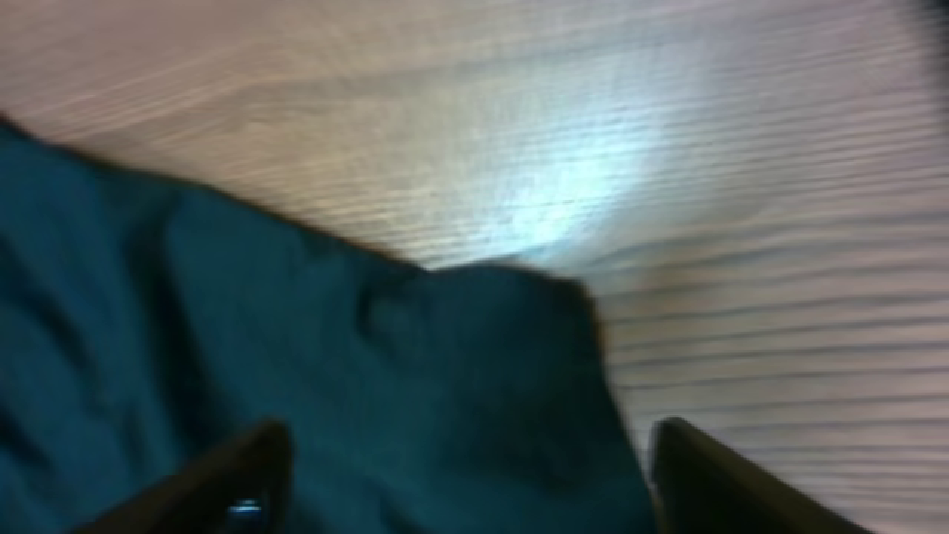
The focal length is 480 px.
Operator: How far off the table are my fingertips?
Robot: 5.2 in
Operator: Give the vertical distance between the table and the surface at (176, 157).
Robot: 0.0 in
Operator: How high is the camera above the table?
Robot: 8.6 in
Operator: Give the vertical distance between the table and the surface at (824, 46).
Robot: 0.0 in
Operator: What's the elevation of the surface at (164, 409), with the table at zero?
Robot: 1.2 in
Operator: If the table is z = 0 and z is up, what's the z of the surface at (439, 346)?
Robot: 0.8 in
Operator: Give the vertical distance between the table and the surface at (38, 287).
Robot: 0.8 in
